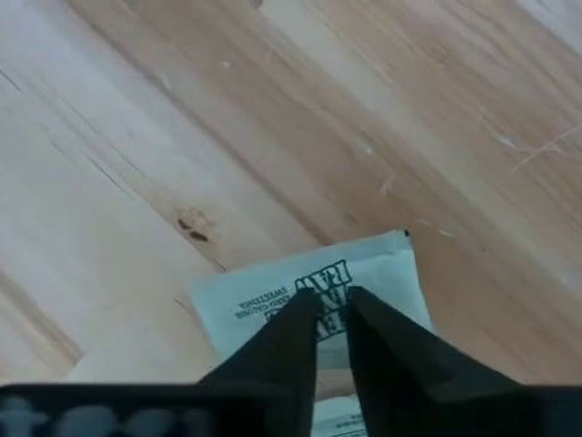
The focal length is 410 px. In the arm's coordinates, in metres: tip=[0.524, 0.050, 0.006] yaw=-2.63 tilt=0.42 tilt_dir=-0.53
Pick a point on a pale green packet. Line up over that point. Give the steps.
Pale green packet: at (267, 300)
Going straight down, the gripper lands at: (337, 304)
Error right in the image ≈ -0.017 m
Error up in the image ≈ 0.002 m
Image right, in the arm's axes = (cos(yaw), sin(yaw)) = (cos(-2.63), sin(-2.63)) = (-0.872, -0.490)
Image up, in the arm's axes = (-sin(yaw), cos(yaw)) = (0.490, -0.872)
Move = error right · image right + error up · image up = -0.017 · (-0.872, -0.490) + 0.002 · (0.490, -0.872) = (0.016, 0.007) m
Target = tip + move = (0.524, 0.050) + (0.016, 0.007) = (0.540, 0.057) m
Length of the move = √(0.016² + 0.007²) = 0.017 m
Lined up before moving (within 0.02 m)? 0.017 < 0.02, so yes
